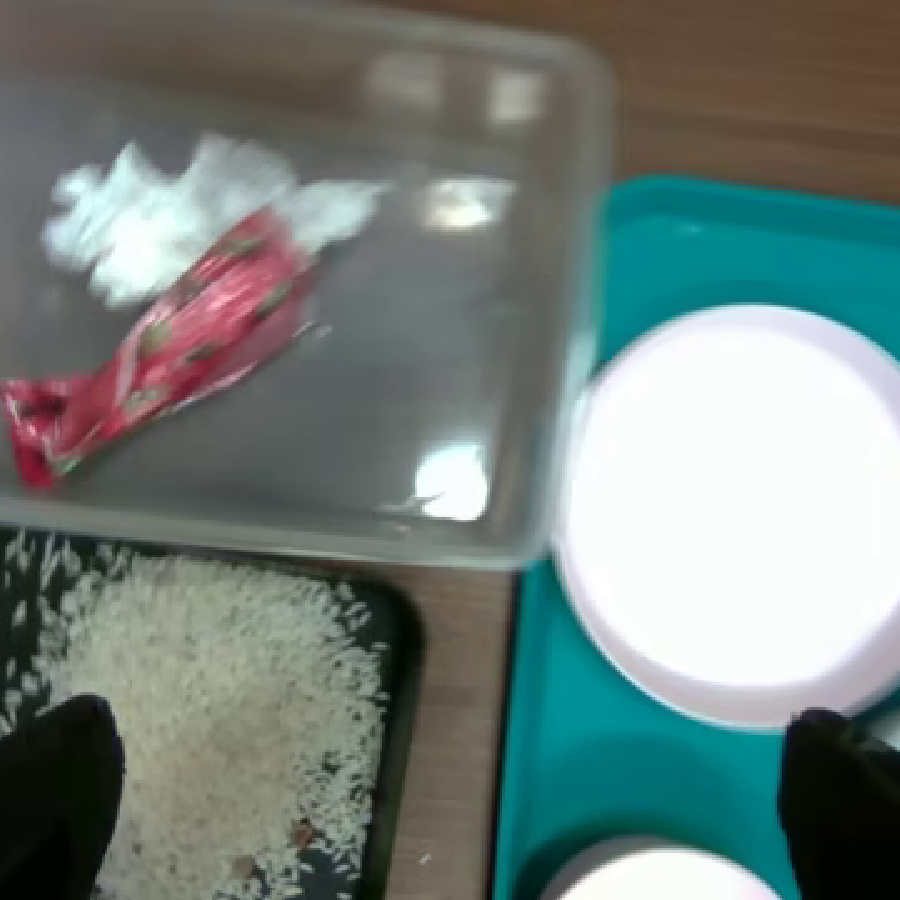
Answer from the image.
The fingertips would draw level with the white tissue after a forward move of 25.2 cm.
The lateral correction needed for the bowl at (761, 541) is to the right.
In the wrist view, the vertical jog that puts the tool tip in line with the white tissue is 1.4 cm up.
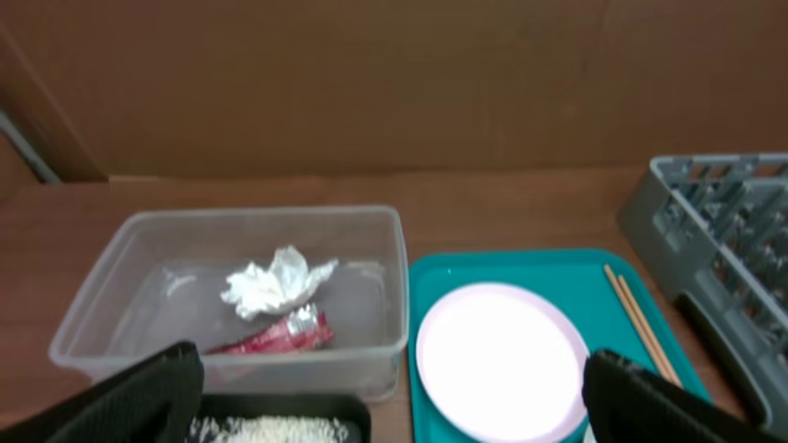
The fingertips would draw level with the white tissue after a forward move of 30.4 cm.
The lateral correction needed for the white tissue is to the left.
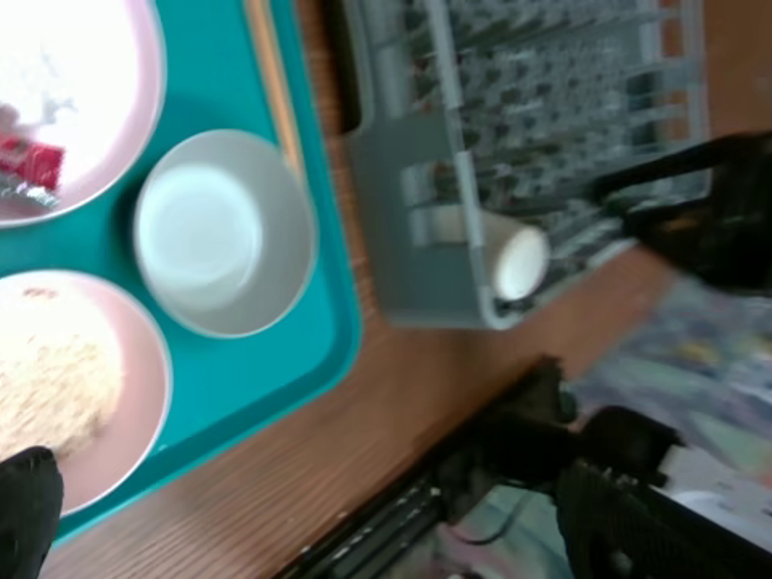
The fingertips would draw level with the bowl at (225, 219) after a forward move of 26.6 cm.
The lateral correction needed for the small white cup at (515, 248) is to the right.
